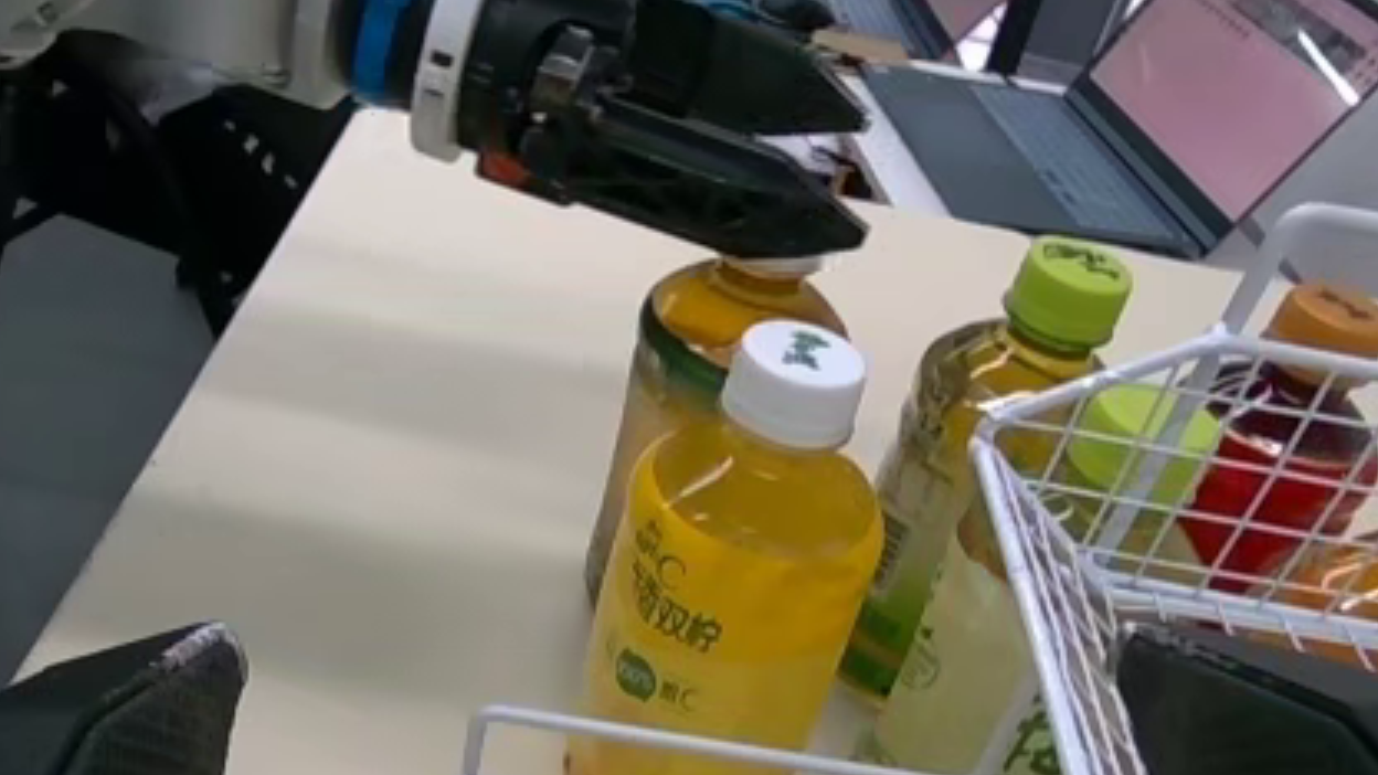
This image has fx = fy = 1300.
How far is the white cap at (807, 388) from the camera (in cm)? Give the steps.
True span ≈ 2.9 cm
Edge pixels: (728, 368), (857, 401)
Span in pixels = √((857 - 728)² + (401 - 368)²) = 133 px
Distance from the camera = focal length · true span / span in pixels = 1300 · 2.9 / 133 = 28.3 cm
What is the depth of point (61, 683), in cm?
8.3
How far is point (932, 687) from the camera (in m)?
0.34
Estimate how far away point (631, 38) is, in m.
0.34
